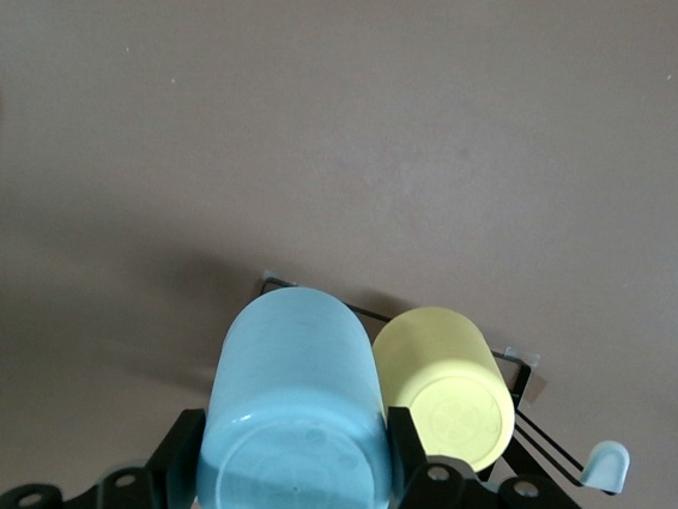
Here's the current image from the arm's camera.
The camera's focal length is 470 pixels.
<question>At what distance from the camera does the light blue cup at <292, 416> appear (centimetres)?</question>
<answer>13cm</answer>
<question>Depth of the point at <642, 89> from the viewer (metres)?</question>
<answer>0.37m</answer>
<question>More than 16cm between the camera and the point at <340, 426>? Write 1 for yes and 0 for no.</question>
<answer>0</answer>
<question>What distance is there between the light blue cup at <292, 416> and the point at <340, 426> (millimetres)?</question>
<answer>14mm</answer>
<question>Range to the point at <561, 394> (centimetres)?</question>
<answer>40cm</answer>
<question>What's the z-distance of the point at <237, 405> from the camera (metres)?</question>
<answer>0.13m</answer>
